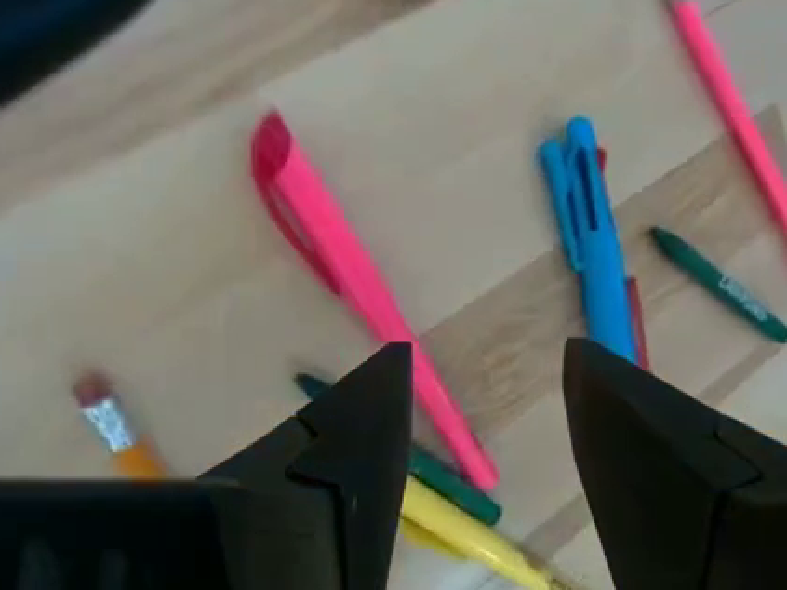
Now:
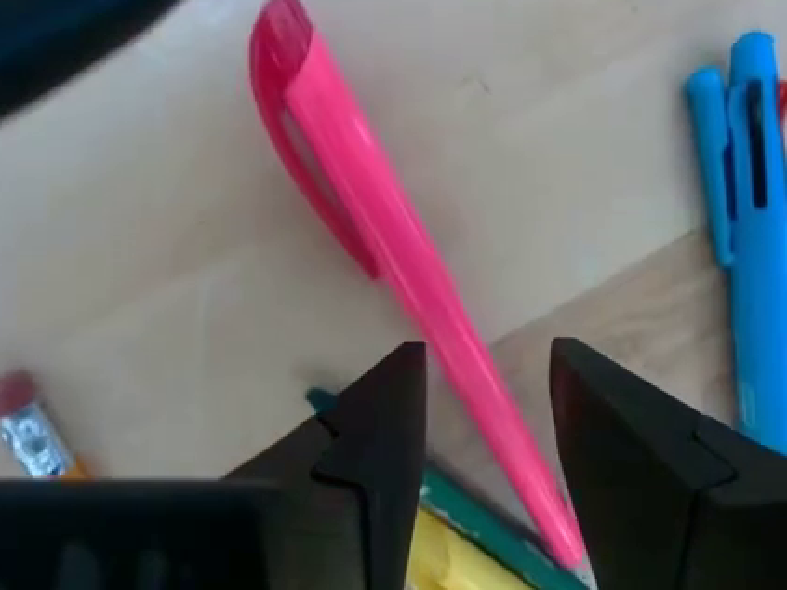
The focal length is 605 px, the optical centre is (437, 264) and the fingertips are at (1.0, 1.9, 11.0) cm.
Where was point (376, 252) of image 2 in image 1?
[341, 279]
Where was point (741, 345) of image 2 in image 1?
[593, 325]
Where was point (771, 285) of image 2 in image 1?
[608, 282]
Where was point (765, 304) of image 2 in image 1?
[606, 296]
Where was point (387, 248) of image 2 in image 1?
[347, 274]
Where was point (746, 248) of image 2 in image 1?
[589, 258]
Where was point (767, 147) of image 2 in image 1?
[594, 191]
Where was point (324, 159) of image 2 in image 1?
[304, 220]
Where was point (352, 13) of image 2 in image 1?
[315, 121]
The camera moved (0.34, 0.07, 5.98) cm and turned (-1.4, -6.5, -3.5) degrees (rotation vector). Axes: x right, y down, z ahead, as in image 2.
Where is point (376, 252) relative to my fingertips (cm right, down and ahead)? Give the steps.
In image 1: (341, 279)
Lens distortion: small
Without the rotation = (341, 279) rotated by (1.4, 6.5, 3.5) degrees = (410, 260)
Disparity in x = 410 − 376 = 34 px
Pixels from centre = 410 − 437 = -27 px
Depth = (focal length × move right − pixels from centre × move ahead) ÷ disparity = (605 × 0.34 − (-27) × 5.98) ÷ 34 = (205.7 − (-161.46)) ÷ 34 = 367.16 ÷ 34 = 10.8 cm
Right of the camera = (x − centre x) × depth ÷ focal length = (376 − 437) × 10.8 ÷ 605 = -1.1 cm
Down from the camera = (y − centre y) × depth ÷ focal length = (252 − 264) × 10.8 ÷ 605 = -0.2 cm
From the fingertips = (right, down, depth) − fingertips = (-1.1, -0.2, 10.8) − (1.0, 1.9, 11.0) = (-2.1, -2.1, -0.2) cm
Between the fingers? no
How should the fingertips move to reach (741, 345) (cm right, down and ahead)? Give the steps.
In image 1: (593, 325)
Lens distortion: small
Without the rotation = (593, 325) rotated by (1.4, 6.5, 3.5) degrees = (664, 324)
Disparity in x = 664 − 741 = -77 px
Pixels from centre = 664 − 437 = 227 px
Depth = (focal length × move right − pixels from centre × move ahead) ÷ disparity = (605 × 0.34 − 227 × 5.98) ÷ (-77) = (205.7 − 1357.46) ÷ (-77) = -1151.76 ÷ (-77) = 15.0 cm
Right of the camera = (x − centre x) × depth ÷ focal length = (741 − 437) × 15.0 ÷ 605 = 7.5 cm
Down from the camera = (y − centre y) × depth ÷ focal length = (345 − 264) × 15.0 ÷ 605 = 2.0 cm
From the fingertips = (right, down, depth) − fingertips = (7.5, 2.0, 15.0) − (1.0, 1.9, 11.0) = (6.5, 0.1, 4.0) cm
Between the fingers? no
